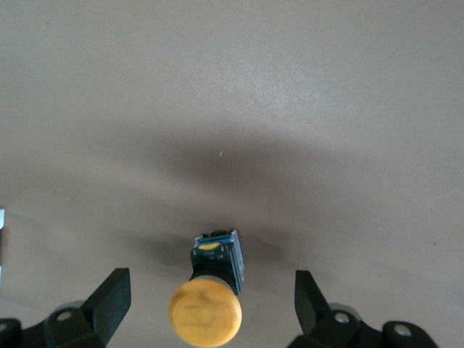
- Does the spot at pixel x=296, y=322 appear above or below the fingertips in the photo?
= below
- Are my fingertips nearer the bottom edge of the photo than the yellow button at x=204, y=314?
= no
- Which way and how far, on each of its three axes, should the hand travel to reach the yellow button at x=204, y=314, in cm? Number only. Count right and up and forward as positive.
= -0.4, -0.7, -2.5
